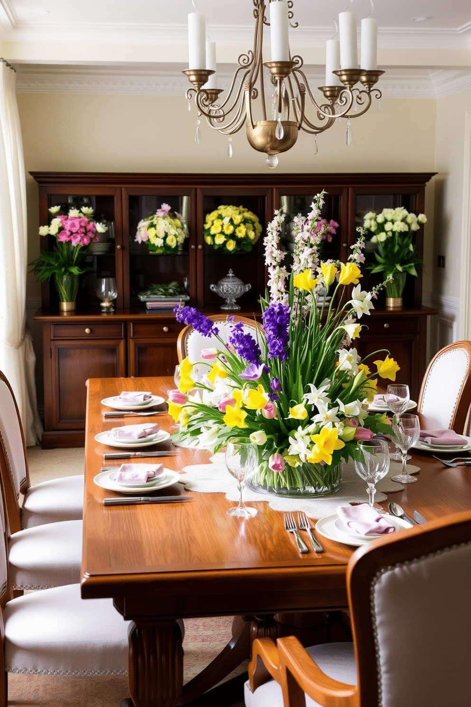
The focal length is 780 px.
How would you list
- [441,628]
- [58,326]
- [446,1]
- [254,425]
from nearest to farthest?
1. [441,628]
2. [254,425]
3. [446,1]
4. [58,326]

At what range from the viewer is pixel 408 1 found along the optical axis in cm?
402

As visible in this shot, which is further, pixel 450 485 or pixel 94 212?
pixel 94 212

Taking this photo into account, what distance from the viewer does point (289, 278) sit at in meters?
2.35

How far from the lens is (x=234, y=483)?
7.03 ft

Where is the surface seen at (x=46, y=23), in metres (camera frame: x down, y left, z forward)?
(-1.86, 1.06, 4.40)

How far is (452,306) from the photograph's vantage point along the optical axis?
18.2 feet

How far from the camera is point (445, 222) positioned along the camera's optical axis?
5.69 m

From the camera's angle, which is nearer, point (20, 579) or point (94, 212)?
point (20, 579)

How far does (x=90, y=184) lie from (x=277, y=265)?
11.2 ft

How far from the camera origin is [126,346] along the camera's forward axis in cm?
513

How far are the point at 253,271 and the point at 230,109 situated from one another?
3.13 m

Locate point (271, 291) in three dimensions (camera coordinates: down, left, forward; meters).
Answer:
(-0.16, -0.09, 2.02)

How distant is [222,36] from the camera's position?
179 inches

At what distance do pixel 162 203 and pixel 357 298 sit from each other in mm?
3648

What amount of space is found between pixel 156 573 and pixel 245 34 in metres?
3.77

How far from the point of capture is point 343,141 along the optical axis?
5742 millimetres

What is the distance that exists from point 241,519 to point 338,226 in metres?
3.91

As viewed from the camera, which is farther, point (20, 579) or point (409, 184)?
point (409, 184)

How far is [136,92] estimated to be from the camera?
17.9ft

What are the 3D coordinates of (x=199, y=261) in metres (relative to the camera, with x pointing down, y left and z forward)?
(-0.63, 0.25, 5.33)

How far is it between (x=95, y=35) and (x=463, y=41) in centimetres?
218

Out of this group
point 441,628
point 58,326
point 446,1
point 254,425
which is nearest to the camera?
point 441,628
